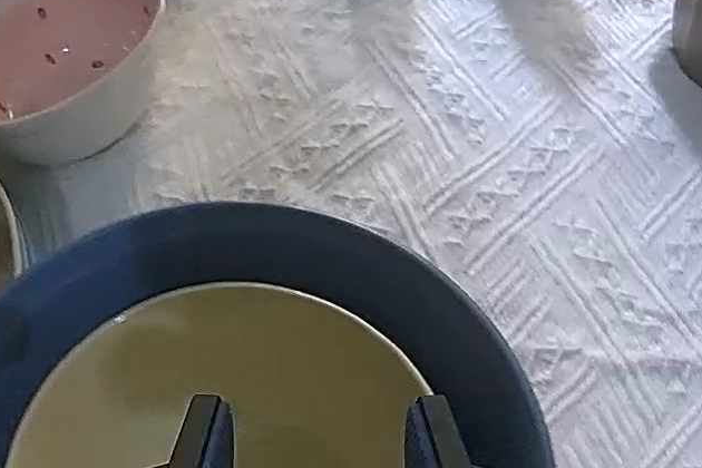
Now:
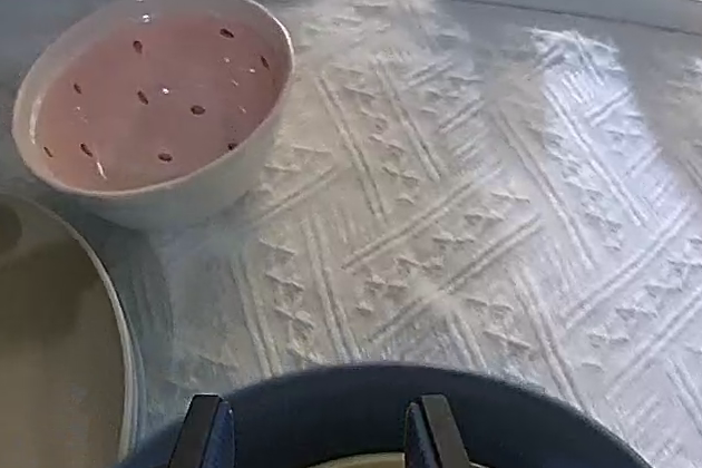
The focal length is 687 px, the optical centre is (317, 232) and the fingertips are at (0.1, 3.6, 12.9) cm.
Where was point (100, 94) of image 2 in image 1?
[11, 56]
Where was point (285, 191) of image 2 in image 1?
[171, 122]
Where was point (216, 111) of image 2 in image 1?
[112, 62]
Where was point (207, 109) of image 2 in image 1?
[105, 62]
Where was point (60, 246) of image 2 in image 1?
out of view
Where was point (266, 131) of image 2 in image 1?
[138, 60]
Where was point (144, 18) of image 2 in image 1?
out of view
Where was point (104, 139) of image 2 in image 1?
[15, 95]
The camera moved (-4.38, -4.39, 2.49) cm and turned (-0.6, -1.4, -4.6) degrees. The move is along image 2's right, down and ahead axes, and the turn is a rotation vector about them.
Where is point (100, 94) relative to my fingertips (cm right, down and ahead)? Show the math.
Same point in image 1: (11, 56)
Lens distortion: too large to triangulate
Depth ≈ 31.0 cm
Right of the camera ≈ -10.3 cm
Down from the camera ≈ -6.6 cm
From the fingertips = (right, down, depth) - fingertips = (-10.3, -6.6, 31.0) - (0.1, 3.6, 12.9) = (-10.4, -10.2, 18.1) cm
Would the fingertips close on that exact spot? no
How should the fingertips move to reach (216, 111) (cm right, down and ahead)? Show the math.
Same point in image 1: (112, 62)
Lens distortion: too large to triangulate
Depth ≈ 31.8 cm
Right of the camera = (x - centre x) × depth / focal length = (216 - 317) × 31.8 / 687 = -4.7 cm
Down from the camera = (y - centre y) × depth / focal length = (111 - 232) × 31.8 / 687 = -5.6 cm
From the fingertips = (right, down, depth) - fingertips = (-4.7, -5.6, 31.8) - (0.1, 3.6, 12.9) = (-4.8, -9.2, 18.9) cm
Would the fingertips close on that exact spot? no
